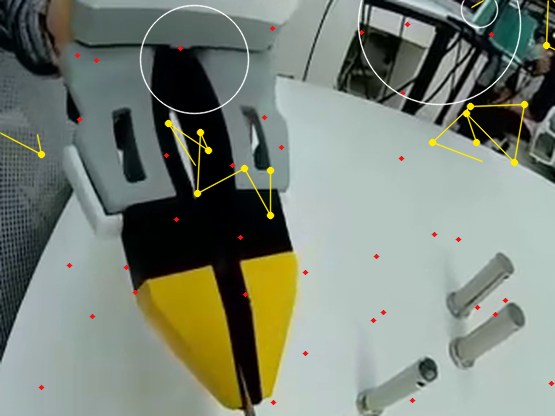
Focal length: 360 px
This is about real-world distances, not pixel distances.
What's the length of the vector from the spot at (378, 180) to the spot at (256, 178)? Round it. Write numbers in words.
Twenty-seven centimetres.
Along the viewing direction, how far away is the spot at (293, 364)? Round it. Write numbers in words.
Twenty centimetres.
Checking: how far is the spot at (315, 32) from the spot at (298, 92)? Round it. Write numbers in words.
One hundred twenty-seven centimetres.
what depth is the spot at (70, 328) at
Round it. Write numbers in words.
Eighteen centimetres.
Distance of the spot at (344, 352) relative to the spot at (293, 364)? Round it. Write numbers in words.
Four centimetres.
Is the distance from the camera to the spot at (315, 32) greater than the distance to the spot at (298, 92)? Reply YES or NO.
YES.
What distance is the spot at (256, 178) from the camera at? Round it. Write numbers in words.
Twelve centimetres.
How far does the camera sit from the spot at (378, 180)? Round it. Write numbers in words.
Thirty-six centimetres.
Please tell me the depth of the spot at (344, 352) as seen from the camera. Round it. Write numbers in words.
Twenty-one centimetres.
